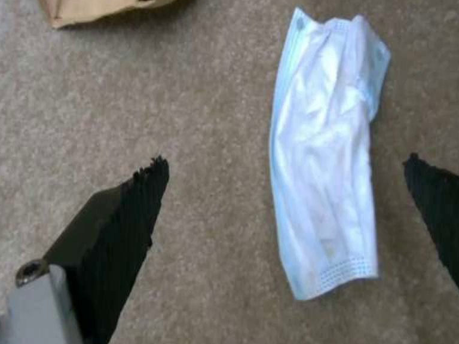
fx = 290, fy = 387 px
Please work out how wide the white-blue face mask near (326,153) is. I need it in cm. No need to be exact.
About 6 cm.
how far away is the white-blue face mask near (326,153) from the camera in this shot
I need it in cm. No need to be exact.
About 18 cm.
